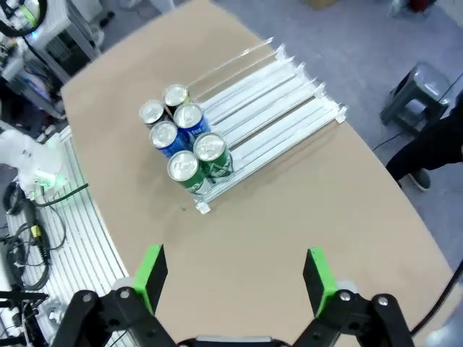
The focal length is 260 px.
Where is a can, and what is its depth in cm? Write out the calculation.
Location: (184, 169)
Opposite edges: (176, 180), (200, 167)
Size in the image = sqrt((200 - 176)^2 + (180 - 167)^2) = 27 px
True size ≈ 4.5 cm
Depth = focal length * true size / size in the image = 260 * 4.5 / 27 = 43.3 cm
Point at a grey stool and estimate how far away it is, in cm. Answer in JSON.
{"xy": [423, 84], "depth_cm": 103.3}
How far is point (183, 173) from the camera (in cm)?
41.5
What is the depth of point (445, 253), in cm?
118.7
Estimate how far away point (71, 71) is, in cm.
164.4
